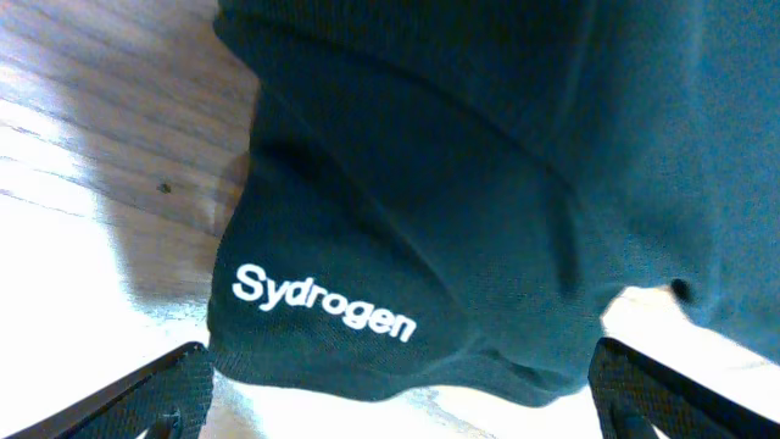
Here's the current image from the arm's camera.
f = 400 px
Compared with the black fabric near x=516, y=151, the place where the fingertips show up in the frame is lower.
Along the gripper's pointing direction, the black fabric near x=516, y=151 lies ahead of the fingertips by 44 mm.
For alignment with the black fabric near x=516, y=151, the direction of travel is right.
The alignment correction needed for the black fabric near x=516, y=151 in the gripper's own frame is 37 mm right and 39 mm up.
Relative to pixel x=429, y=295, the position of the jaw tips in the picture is lower.
